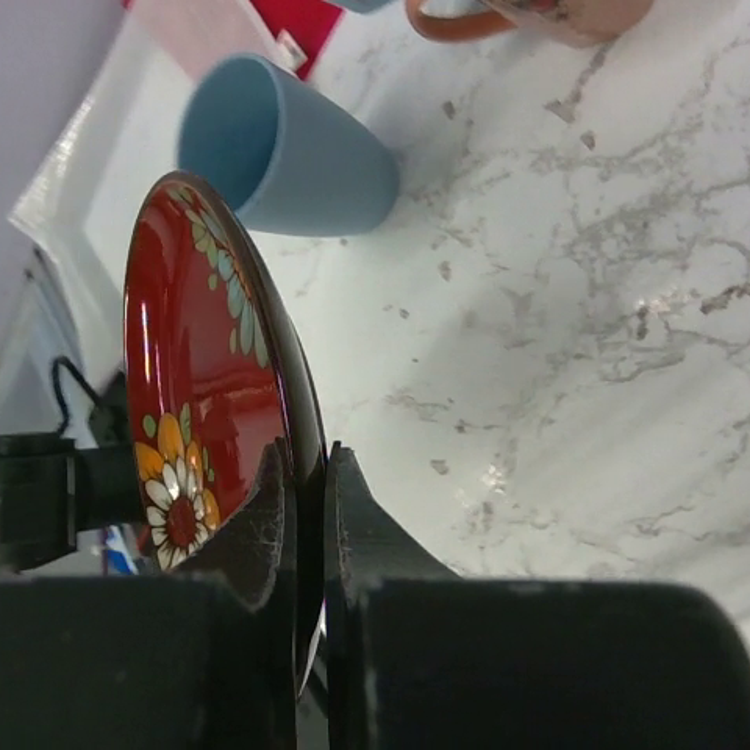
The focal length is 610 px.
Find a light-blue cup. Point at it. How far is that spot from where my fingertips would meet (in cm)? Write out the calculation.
Where the fingertips would meet: pixel (315, 461), depth ≈ 14.9 cm
Light-blue cup: pixel (300, 171), depth ≈ 27.3 cm
Forward = object depth - fingertip depth = 27.3 - 14.9 = 12.4 cm
Right of the fingertips ≈ -0.8 cm
Down from the fingertips ≈ -11.3 cm
Distance = √(forward² + right² + down²) = √(12.4² + (-0.8)² + (-11.3)²) = 16.8 cm
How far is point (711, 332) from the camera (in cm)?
24.3
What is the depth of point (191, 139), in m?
0.307
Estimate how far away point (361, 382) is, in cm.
36.2
